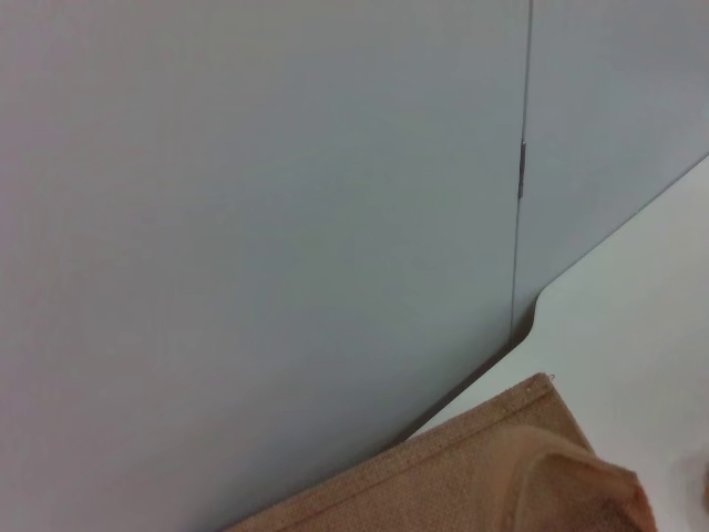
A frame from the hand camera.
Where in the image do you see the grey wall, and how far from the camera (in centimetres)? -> (254,221), 34 cm
